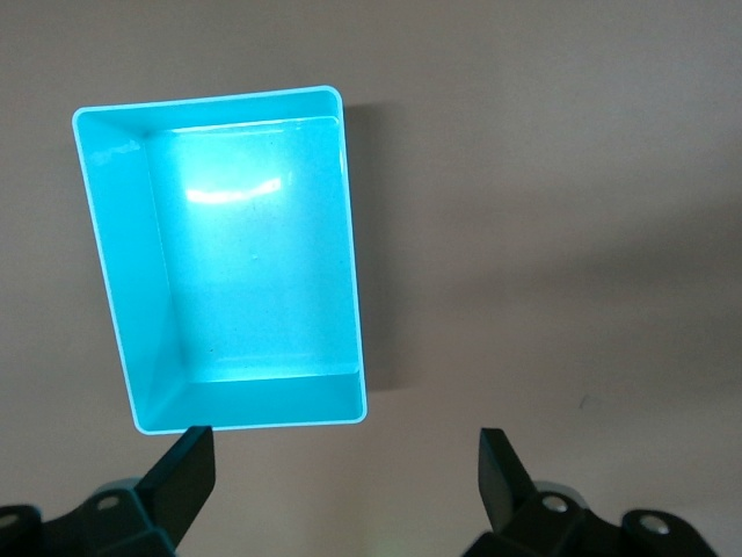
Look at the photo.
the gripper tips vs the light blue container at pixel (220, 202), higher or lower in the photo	Lower.
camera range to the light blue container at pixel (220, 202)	20 in.
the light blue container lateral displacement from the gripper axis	Left: 7 in.
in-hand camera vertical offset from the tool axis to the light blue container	Up: 5 in.
